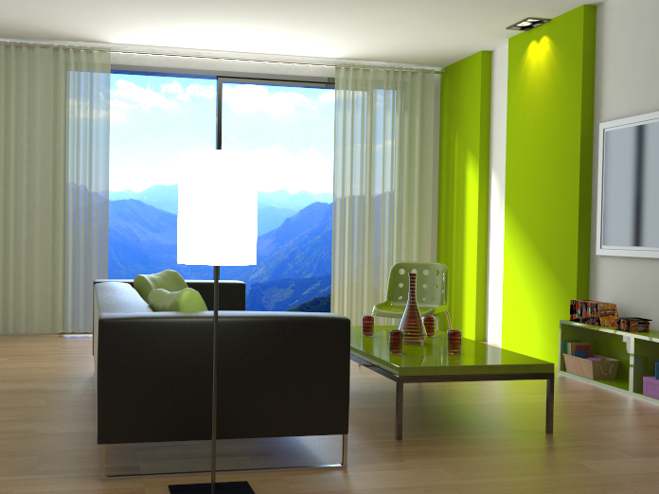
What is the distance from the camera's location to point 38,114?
730cm

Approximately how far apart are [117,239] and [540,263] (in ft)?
28.4

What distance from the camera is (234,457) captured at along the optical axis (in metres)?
3.56

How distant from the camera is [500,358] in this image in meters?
4.30

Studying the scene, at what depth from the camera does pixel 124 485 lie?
3129 millimetres

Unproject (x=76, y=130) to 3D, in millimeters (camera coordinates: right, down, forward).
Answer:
(-2275, -1051, 7441)

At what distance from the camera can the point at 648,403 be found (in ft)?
16.4

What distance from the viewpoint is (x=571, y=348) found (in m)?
5.95

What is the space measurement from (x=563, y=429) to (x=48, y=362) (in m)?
3.58

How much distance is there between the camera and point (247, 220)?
293cm

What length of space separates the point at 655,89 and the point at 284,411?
356 centimetres

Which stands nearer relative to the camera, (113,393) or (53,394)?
(113,393)

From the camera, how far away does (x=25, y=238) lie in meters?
7.31

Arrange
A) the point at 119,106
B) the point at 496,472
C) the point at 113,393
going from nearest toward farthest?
the point at 113,393, the point at 496,472, the point at 119,106

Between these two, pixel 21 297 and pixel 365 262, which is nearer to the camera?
pixel 21 297

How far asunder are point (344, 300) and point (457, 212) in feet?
4.52

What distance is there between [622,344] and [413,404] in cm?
180

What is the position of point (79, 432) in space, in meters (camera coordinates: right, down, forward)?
(-1.19, 0.88, 3.92)

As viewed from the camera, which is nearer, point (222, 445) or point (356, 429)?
point (222, 445)

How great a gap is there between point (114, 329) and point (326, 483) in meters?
1.01

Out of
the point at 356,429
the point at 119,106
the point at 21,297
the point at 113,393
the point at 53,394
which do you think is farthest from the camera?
the point at 119,106

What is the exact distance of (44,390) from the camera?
16.1 ft

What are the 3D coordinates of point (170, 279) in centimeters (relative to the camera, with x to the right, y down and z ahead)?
(-103, 21, 538)
